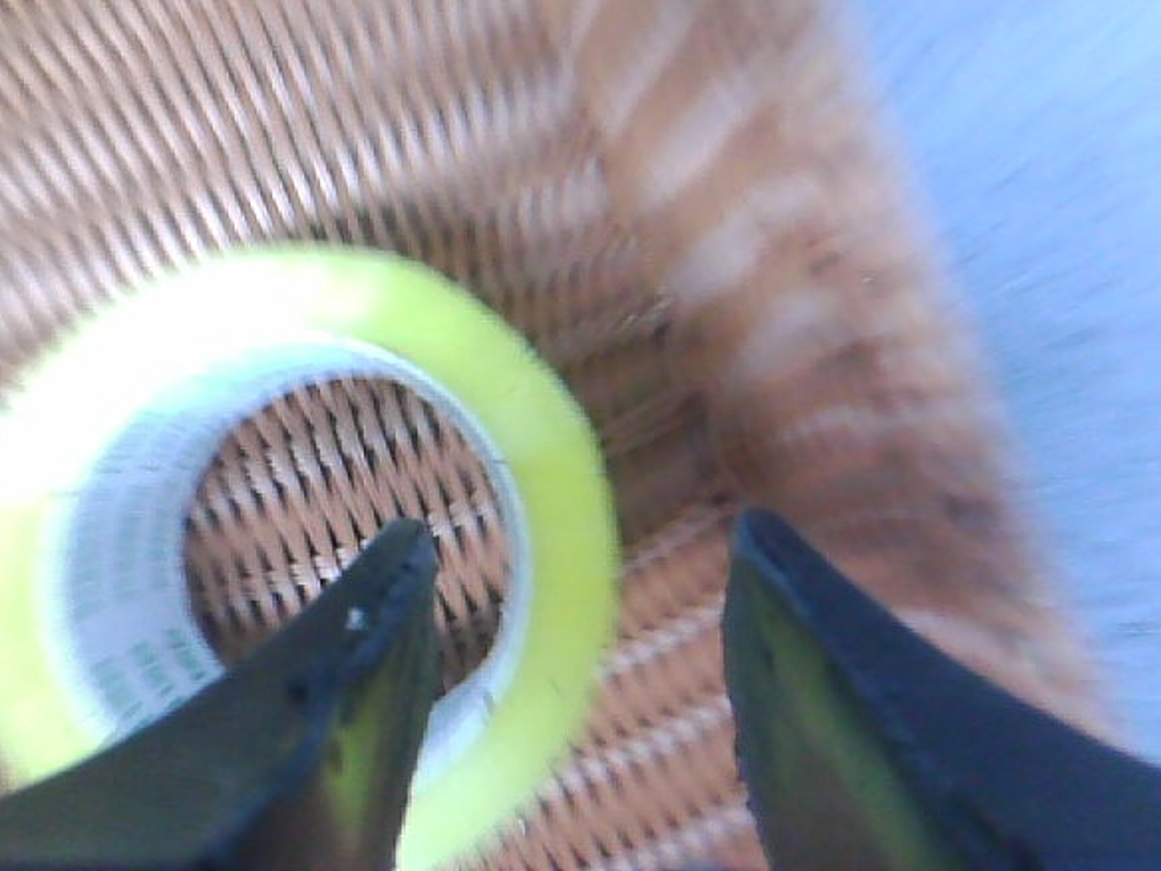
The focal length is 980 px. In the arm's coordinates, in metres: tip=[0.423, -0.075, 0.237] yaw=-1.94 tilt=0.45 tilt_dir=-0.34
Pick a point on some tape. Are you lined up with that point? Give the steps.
Tape: at (82, 643)
Going straight down, the gripper lands at: (567, 570)
Offset right in the picture ~ -0.086 m
Offset up in the picture ~ -0.015 m
Picture right, in the arm's axes = (cos(yaw), sin(yaw)) = (cos(-1.94), sin(-1.94)) = (-0.361, -0.933)
Picture up, in the arm's axes = (-sin(yaw), cos(yaw)) = (0.933, -0.361)
Move = offset right * picture right + offset up * picture up = -0.086 * (-0.361, -0.933) + (-0.015) * (0.933, -0.361) = (0.017, 0.086) m
Goal = tip + move = (0.423, -0.075) + (0.017, 0.086) = (0.440, 0.011) m
Distance to move = sqrt(0.017**2 + 0.086**2) = 0.088 m
Lined up (within 0.02 m)? 0.088 >= 0.02, so no
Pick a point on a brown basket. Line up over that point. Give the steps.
Brown basket: at (599, 116)
Going straight down, the gripper lands at: (567, 570)
Offset right in the picture ~ 0.005 m
Offset up in the picture ~ 0.098 m
Picture right, in the arm's axes = (cos(yaw), sin(yaw)) = (cos(-1.94), sin(-1.94)) = (-0.361, -0.933)
Picture up, in the arm's axes = (-sin(yaw), cos(yaw)) = (0.933, -0.361)
Move = offset right * picture right + offset up * picture up = 0.005 * (-0.361, -0.933) + 0.098 * (0.933, -0.361) = (0.090, -0.040) m
Goal = tip + move = (0.423, -0.075) + (0.090, -0.040) = (0.513, -0.115) m
Distance to move = sqrt(0.090**2 + (-0.040)**2) = 0.098 m
Lined up before the move (within 0.02 m)? 0.098 >= 0.02, so no
